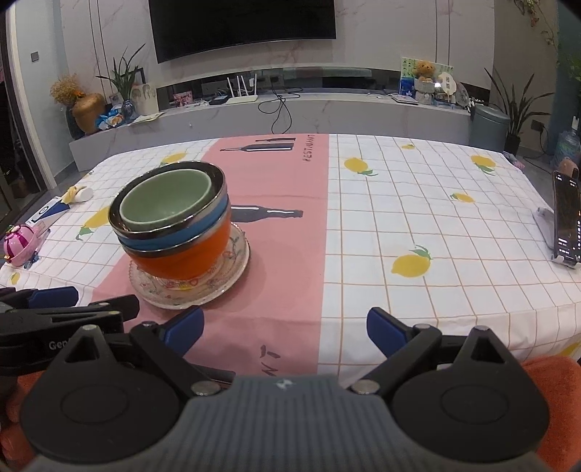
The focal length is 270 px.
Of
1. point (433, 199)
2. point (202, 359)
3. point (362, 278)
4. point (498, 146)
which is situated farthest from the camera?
point (498, 146)

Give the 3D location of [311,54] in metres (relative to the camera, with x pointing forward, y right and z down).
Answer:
(1.418, 0.154, -1.207)

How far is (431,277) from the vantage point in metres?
0.284

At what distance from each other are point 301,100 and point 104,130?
1.519 meters

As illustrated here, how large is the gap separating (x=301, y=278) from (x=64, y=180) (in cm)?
264.4

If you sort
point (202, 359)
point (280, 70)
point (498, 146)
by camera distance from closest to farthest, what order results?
1. point (202, 359)
2. point (498, 146)
3. point (280, 70)

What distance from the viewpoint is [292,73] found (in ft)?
5.029

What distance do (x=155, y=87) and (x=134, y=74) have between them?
0.722 feet

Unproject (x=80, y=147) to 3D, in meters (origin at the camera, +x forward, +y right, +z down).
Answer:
(1.732, -1.768, -0.838)

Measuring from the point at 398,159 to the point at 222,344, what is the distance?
493mm

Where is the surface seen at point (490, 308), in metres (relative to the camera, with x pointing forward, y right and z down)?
(0.237, 0.229, 0.072)

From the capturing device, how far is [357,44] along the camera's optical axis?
1327 millimetres

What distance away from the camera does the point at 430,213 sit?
375 mm

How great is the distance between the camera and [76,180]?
1747 mm

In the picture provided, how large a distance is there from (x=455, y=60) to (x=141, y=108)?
89.64 inches

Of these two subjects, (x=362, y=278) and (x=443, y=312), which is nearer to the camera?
(x=443, y=312)

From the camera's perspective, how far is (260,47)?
1.411 m

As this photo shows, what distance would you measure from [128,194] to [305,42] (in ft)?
5.496

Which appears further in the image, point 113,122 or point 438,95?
point 113,122

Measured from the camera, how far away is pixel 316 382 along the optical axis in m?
0.057

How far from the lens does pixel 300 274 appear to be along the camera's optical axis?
30.6cm

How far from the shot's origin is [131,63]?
4.817 feet

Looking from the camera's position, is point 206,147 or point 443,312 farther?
point 206,147
